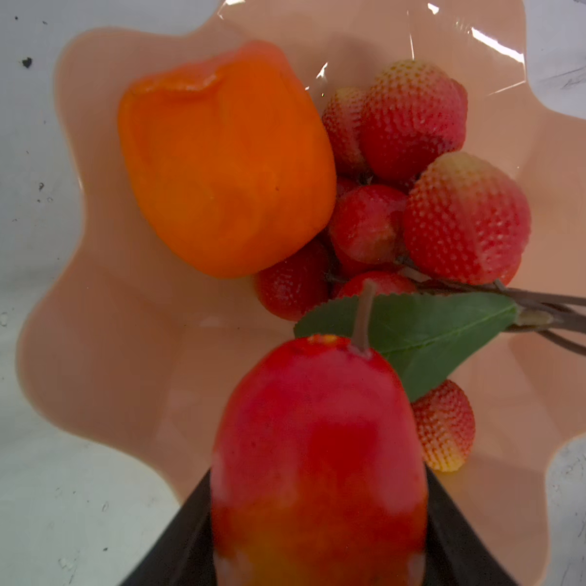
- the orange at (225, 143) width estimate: 65 millimetres
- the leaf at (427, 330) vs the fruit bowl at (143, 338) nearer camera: the leaf
